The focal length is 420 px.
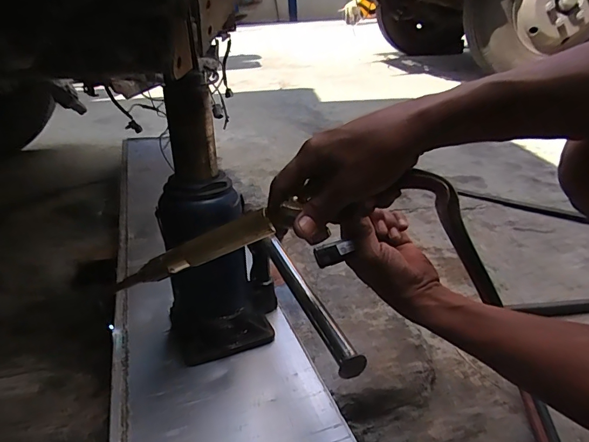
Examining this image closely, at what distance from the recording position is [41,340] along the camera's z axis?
68.6 centimetres

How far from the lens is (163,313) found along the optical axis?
1.872 feet

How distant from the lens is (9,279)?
2.727 feet

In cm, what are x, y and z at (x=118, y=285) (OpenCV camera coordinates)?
(-20.1, 7.4, 47.8)

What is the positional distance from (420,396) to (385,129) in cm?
40.6

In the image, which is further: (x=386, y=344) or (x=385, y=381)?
(x=386, y=344)

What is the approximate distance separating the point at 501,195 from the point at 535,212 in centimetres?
16.3

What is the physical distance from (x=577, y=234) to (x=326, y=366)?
722mm

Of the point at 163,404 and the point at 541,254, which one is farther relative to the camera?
the point at 541,254

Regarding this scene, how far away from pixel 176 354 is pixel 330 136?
1.077ft

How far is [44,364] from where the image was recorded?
2.057 feet

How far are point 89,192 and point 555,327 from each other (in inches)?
49.42

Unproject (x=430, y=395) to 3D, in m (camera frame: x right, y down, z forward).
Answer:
(0.189, 0.243, 0.581)

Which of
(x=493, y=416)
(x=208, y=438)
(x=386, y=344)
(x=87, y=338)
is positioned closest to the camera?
(x=208, y=438)

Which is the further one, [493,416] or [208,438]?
[493,416]

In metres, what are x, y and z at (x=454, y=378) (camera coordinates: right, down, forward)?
(0.234, 0.229, 0.610)

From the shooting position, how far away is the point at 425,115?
32.5 cm

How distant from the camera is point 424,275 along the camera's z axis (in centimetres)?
44.1

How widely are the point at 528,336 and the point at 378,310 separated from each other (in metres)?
0.352

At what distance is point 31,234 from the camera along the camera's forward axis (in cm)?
101.1

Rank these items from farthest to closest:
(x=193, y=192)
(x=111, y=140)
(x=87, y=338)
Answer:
(x=111, y=140), (x=87, y=338), (x=193, y=192)

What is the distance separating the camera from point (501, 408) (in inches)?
22.18

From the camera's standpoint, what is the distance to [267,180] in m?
1.275
